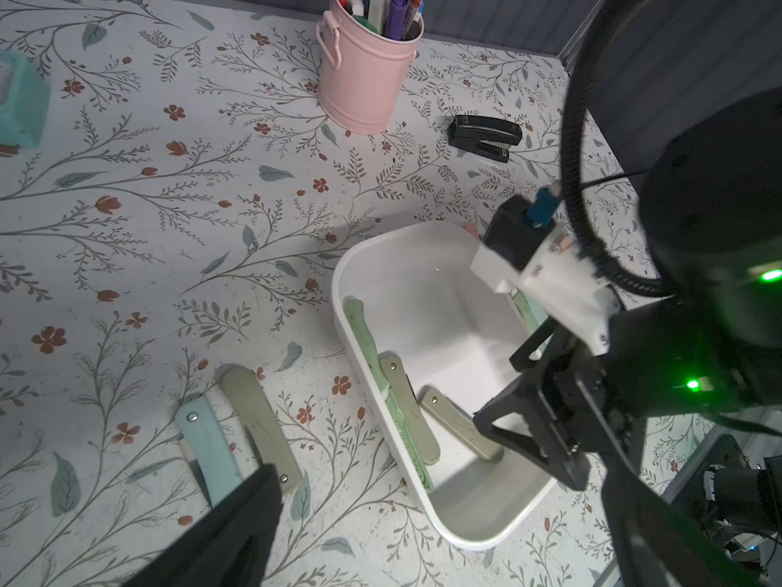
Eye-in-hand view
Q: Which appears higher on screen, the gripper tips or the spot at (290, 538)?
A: the gripper tips
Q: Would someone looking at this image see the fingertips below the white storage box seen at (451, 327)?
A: yes
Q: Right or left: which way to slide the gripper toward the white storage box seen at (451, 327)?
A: right
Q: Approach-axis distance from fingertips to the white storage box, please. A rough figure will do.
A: 0.25 m
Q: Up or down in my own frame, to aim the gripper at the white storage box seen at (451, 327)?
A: down
